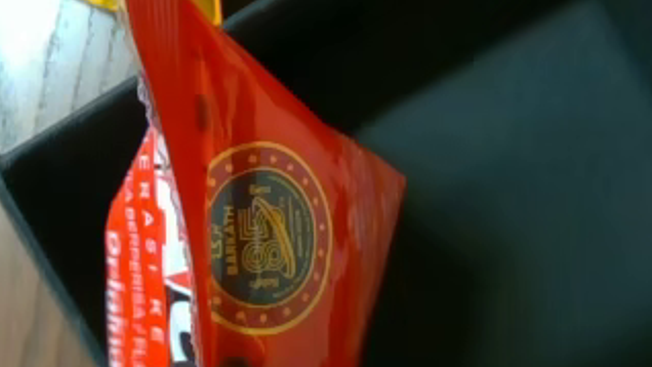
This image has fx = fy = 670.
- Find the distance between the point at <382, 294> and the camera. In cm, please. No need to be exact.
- ~24 cm
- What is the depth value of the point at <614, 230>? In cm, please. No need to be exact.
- ~24 cm
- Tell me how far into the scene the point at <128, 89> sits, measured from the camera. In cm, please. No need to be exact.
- ~15 cm
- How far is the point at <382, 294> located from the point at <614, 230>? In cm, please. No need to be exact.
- ~8 cm
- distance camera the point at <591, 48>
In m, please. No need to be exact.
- ~0.24 m
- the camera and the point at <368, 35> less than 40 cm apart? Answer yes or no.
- yes
